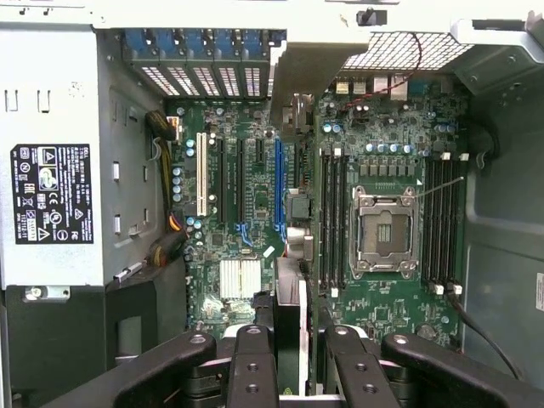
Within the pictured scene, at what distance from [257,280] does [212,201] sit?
0.322ft

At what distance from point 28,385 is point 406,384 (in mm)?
247

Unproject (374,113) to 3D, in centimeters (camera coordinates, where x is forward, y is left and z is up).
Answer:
(36.0, -11.1, 10.2)

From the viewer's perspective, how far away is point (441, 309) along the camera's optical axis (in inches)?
14.83

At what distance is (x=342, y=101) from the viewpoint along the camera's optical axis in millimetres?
355

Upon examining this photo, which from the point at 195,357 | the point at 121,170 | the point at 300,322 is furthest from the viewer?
the point at 121,170

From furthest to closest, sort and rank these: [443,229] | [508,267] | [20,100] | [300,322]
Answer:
1. [443,229]
2. [508,267]
3. [20,100]
4. [300,322]

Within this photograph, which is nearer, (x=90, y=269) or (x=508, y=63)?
(x=90, y=269)

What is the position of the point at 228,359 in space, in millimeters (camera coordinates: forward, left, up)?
(99, 13, -45)

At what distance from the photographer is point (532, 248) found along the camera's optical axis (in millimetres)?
279

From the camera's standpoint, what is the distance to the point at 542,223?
0.880 ft

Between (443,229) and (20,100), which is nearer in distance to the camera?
(20,100)

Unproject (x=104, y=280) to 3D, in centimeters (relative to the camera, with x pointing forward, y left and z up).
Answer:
(22.1, 11.1, -4.8)

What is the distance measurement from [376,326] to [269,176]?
208 mm

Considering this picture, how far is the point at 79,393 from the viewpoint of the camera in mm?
74

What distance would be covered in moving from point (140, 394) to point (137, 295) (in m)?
0.17

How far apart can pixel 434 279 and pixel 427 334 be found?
0.210 feet

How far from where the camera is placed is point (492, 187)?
13.04 inches

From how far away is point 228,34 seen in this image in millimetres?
228

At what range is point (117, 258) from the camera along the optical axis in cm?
24.2

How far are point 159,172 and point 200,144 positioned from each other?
51mm

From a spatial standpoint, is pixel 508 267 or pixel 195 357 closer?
pixel 195 357

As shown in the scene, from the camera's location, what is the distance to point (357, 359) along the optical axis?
8.9 cm
